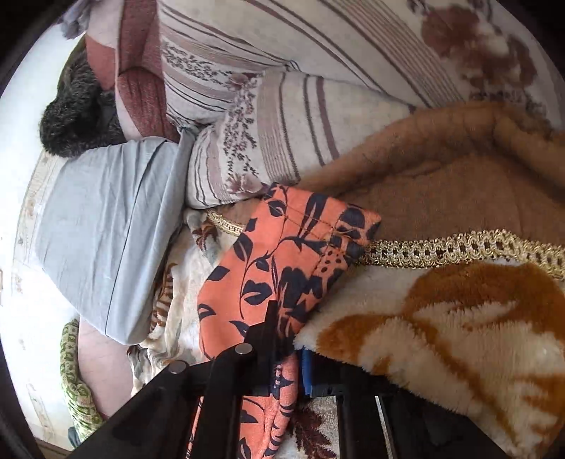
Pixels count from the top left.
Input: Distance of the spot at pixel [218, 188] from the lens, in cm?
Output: 24.4
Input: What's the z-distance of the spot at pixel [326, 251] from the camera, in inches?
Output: 4.4
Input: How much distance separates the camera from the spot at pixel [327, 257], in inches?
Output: 4.3
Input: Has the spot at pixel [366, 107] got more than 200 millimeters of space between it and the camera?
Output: no
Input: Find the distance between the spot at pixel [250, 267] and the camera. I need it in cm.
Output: 15.0
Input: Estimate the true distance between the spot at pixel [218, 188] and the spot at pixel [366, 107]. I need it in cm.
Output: 18.7
